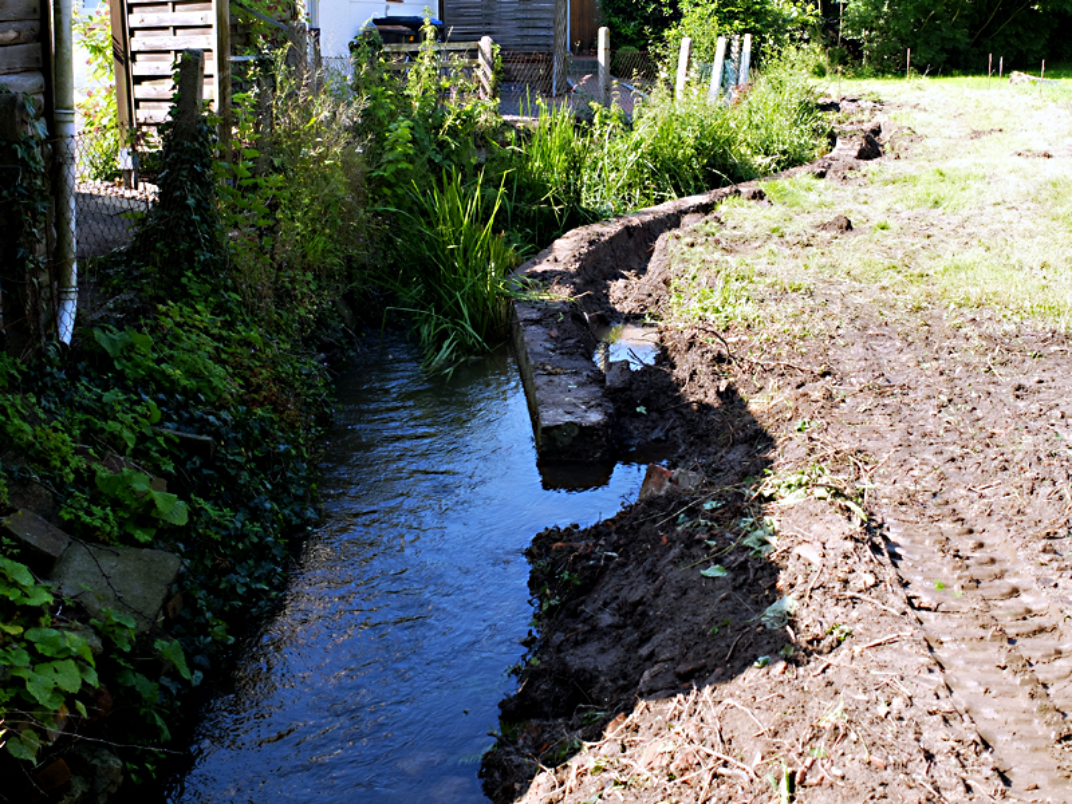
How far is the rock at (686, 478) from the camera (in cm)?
415.6
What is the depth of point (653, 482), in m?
4.31
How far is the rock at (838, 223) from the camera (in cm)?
821.1
